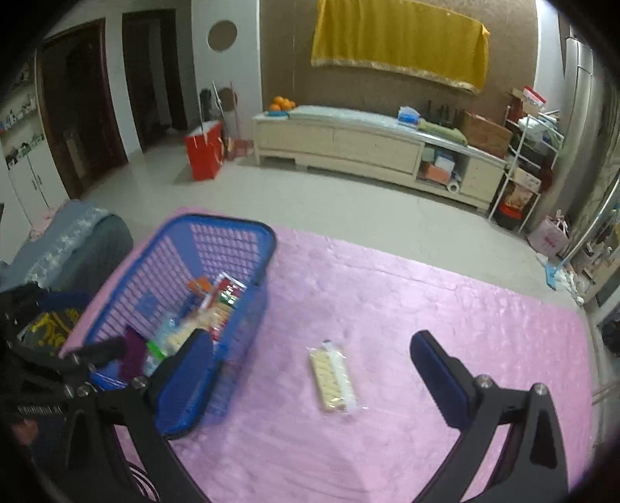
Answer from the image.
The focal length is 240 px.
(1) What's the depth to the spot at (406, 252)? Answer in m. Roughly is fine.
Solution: 1.07 m.
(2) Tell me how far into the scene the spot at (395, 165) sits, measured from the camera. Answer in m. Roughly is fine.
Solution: 1.35 m.
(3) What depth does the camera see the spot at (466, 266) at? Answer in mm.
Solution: 1023 mm.
